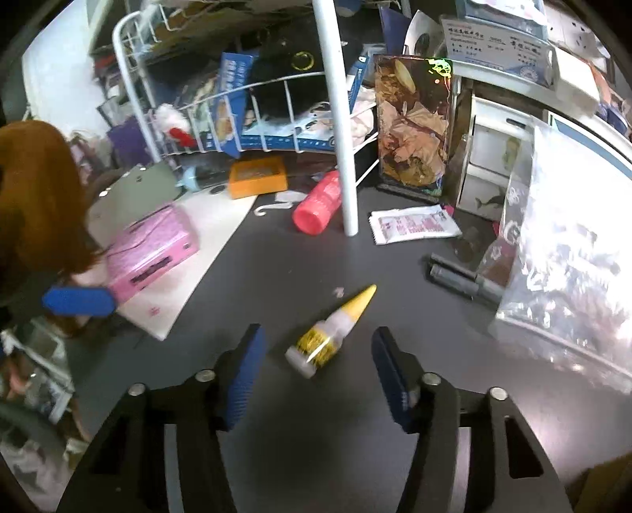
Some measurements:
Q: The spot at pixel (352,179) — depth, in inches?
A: The estimated depth of the spot at pixel (352,179) from the camera is 7.1 in.
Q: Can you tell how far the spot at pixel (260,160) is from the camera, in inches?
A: The estimated depth of the spot at pixel (260,160) from the camera is 11.9 in.
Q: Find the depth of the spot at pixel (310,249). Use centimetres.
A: The spot at pixel (310,249) is at a depth of 21.7 cm.
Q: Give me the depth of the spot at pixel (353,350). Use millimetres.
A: In camera coordinates, the spot at pixel (353,350) has a depth of 151 mm.
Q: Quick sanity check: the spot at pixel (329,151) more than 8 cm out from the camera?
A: Yes.
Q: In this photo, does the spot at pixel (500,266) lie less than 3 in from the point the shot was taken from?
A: No.
